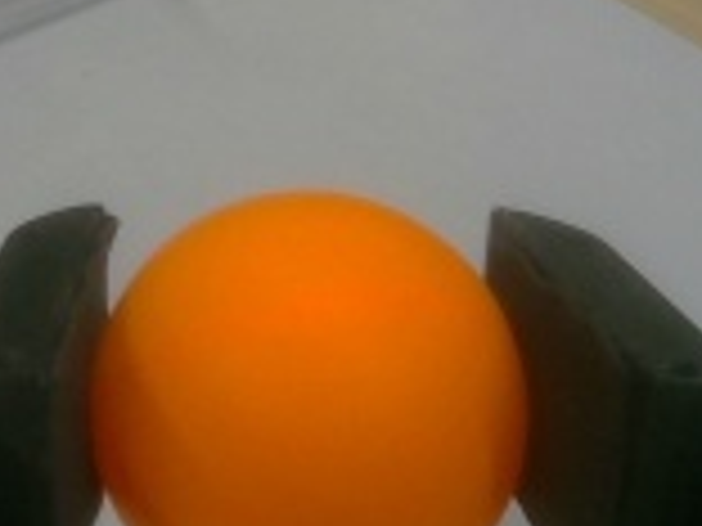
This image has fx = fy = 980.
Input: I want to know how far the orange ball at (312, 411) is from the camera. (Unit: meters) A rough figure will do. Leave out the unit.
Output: 0.07
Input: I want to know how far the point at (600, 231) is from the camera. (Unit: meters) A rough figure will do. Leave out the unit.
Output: 0.27
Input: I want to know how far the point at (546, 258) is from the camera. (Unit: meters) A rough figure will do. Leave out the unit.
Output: 0.09
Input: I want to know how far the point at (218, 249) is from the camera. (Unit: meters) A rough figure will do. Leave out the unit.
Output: 0.08
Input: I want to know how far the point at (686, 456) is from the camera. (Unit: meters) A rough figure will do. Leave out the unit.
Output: 0.07
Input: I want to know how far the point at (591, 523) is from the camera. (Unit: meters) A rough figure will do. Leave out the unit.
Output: 0.08
